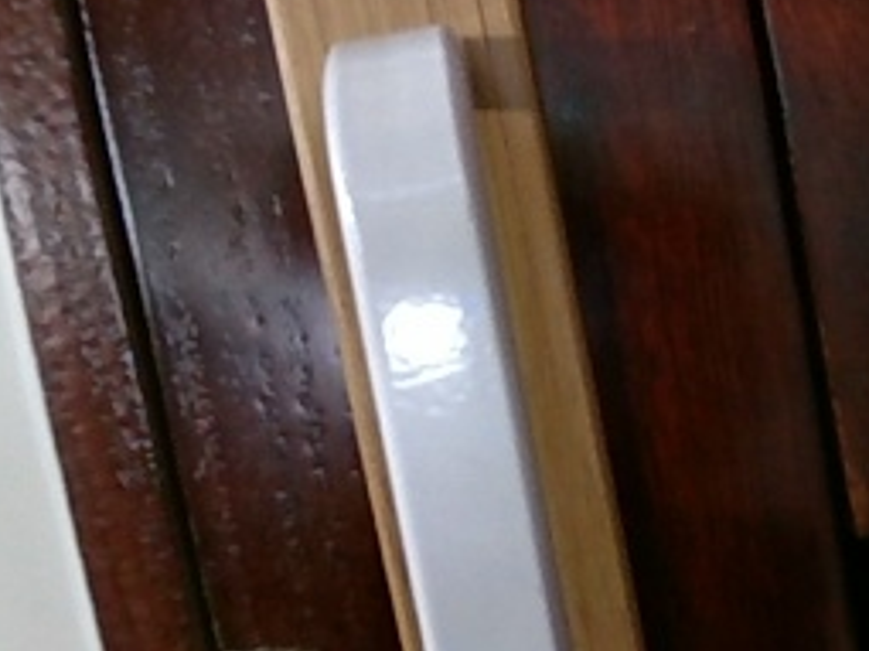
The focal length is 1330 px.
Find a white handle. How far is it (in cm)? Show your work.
Position in the image: (431, 325)
Edge pixels: (418, 608), (556, 582)
Span in the image = sqrt((556 - 418)**2 + (608 - 582)**2) = 140 px
True span ~ 1.4 cm
Distance from the camera = focal length * true span / span in the image = 1330 * 1.4 / 140 = 13.3 cm
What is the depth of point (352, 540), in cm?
16.6
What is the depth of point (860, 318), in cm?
16.1
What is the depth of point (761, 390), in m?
0.16
